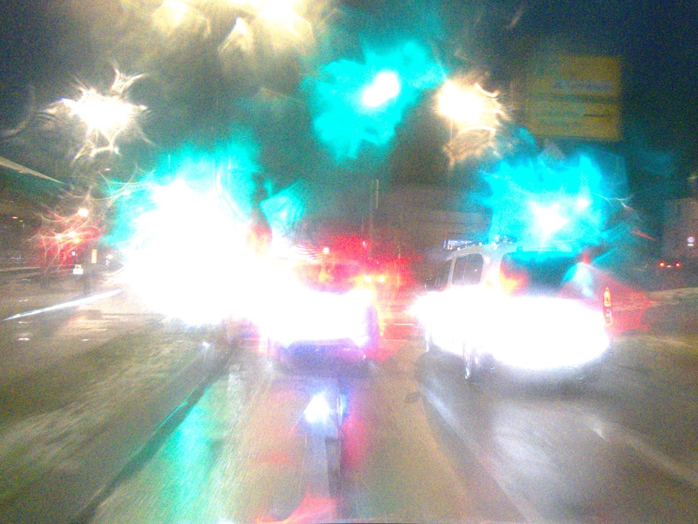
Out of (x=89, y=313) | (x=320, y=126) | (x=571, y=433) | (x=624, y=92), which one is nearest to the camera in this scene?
(x=571, y=433)

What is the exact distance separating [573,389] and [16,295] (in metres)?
28.4

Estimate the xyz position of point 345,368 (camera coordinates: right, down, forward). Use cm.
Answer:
(-5, 146, 1016)

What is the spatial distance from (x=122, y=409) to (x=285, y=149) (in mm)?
53665

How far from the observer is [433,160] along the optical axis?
2580 inches

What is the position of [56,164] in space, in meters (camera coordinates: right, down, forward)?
(-12.98, -4.12, 31.61)

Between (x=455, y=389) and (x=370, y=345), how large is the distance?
81.7 inches

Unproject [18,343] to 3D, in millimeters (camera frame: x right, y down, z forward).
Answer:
(-6254, 1464, 13521)

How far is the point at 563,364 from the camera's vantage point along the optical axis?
825cm

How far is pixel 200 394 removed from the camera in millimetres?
8195

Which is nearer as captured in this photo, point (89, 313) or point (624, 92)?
point (624, 92)

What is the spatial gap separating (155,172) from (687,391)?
89.9 ft

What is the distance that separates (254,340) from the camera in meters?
10.1

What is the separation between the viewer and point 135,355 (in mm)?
10469

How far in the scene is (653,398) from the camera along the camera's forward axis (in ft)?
27.1

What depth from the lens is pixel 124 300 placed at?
170 feet

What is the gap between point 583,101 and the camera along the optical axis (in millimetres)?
16673

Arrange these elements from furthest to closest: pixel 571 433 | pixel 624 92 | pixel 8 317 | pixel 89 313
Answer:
pixel 89 313 > pixel 8 317 > pixel 624 92 > pixel 571 433

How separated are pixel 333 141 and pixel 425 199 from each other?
979cm

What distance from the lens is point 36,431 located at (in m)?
5.83

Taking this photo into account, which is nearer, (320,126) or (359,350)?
(359,350)

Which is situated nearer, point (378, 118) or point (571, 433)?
point (571, 433)

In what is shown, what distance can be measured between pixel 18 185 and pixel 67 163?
2256 millimetres
